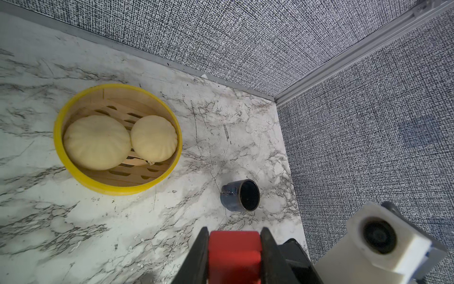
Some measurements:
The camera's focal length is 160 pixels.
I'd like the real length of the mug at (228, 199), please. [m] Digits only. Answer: 0.092
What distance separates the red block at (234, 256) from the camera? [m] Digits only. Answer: 0.078
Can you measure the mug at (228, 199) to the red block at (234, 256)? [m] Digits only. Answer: 0.278
